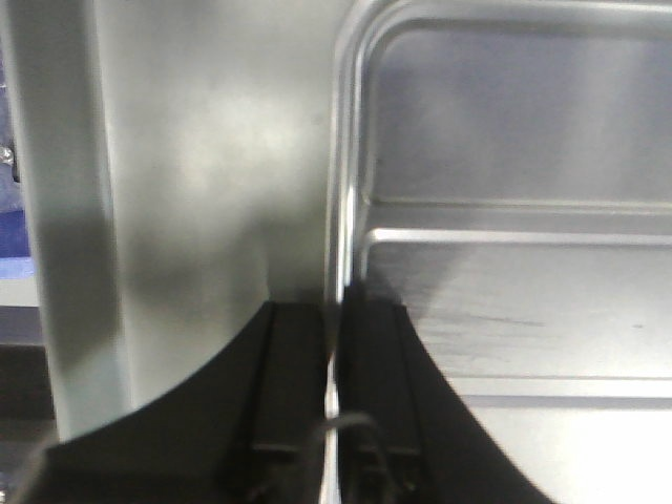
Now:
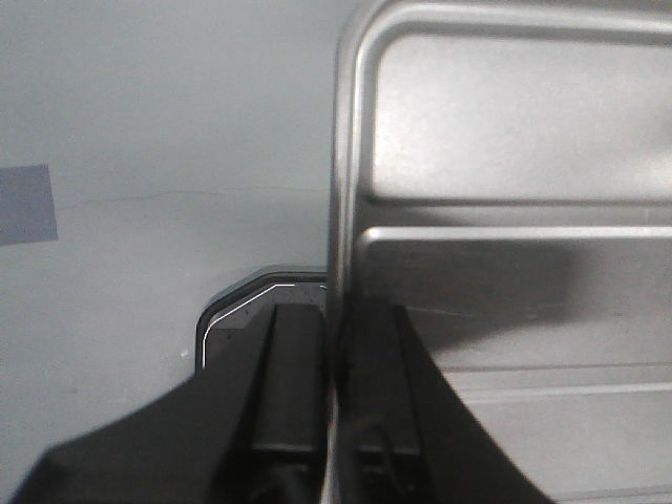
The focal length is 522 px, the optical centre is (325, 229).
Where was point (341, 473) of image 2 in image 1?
on the gripper
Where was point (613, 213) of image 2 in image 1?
[632, 213]
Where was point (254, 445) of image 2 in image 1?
on the gripper
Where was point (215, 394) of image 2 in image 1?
on the gripper
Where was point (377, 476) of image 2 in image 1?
on the gripper
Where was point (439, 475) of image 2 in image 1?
on the gripper
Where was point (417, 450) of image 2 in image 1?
on the gripper
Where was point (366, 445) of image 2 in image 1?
on the gripper
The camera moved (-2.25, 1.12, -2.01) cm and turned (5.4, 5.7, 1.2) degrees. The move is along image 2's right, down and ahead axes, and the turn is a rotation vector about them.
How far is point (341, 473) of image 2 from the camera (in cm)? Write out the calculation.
Match in image 1: it moves with the camera, so can't triangulate
Estimated depth: about 6.9 cm
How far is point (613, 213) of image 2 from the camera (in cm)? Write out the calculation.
Match in image 1: (632, 213)
Lens distortion: small
With the camera's turn undone = (632, 213) rotated by (-5.4, -5.7, -1.2) degrees = (566, 256)
Parallax in x = 566 - 613 = -47 px
Pixels from centre = 566 - 325 = 241 px
Depth = (focal length * move right - pixels from centre * move ahead) / parallax = (522 * (-2.25) - 241 * (-2.01)) / (-47) = (-1174.5 - (-484.41)) / (-47) = -690.09 / (-47) = 14.7 cm
